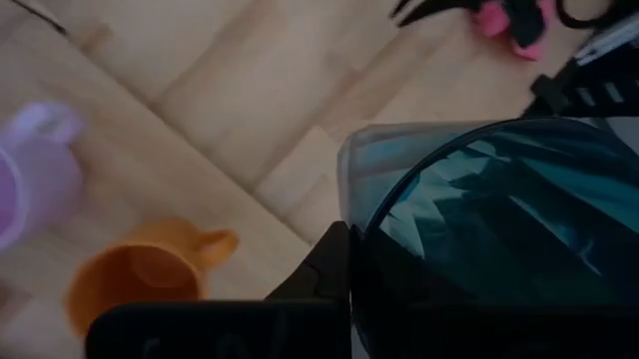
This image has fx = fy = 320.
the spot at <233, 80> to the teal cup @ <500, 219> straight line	0.298 metres.
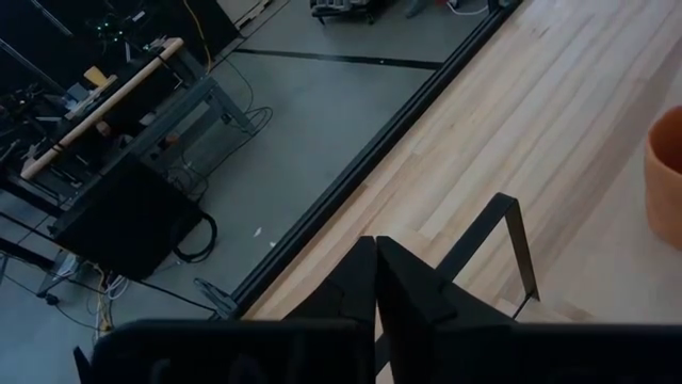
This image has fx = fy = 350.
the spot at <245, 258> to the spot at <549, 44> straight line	1.903 metres.
